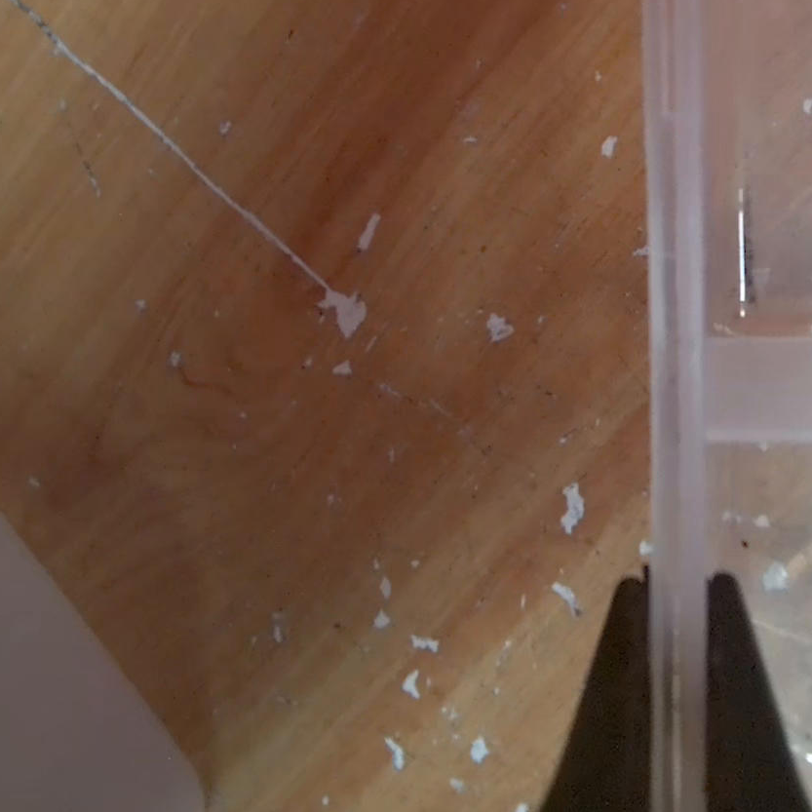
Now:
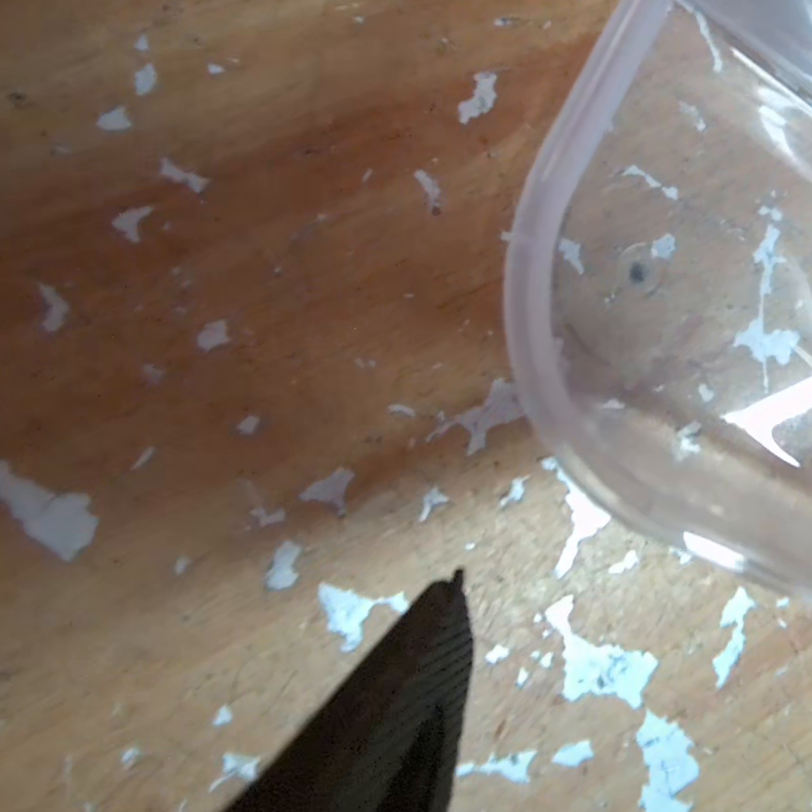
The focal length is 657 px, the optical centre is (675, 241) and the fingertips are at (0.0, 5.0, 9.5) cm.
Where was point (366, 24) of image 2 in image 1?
[481, 489]
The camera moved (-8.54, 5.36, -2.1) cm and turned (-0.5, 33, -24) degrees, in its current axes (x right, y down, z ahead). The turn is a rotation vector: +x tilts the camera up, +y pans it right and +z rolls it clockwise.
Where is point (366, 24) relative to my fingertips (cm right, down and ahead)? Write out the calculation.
Same point in image 1: (481, 489)
Lens distortion: small
With the camera's turn undone = (481, 489) rotated by (0.5, -33, 24) degrees = (-240, 353)
Disparity in x = -240 - 366 = -606 px
Pixels from centre = -240 - 675 = -915 px
Depth = (focal length · move right - pixels from centre · move ahead) / disparity = (657 · (-8.54) - (-915) · (-2.1)) / (-606) = (-5610.78 - 1921.5) / (-606) = -7532.28 / (-606) = 12.4 cm
Right of the camera ≈ -5.9 cm
Down from the camera ≈ -3.8 cm
Offset = (right, down, depth) - fingertips = (-5.9, -3.8, 12.4) - (0.0, 5.0, 9.5) = (-5.9, -8.8, 2.9) cm
Between the fingers? no
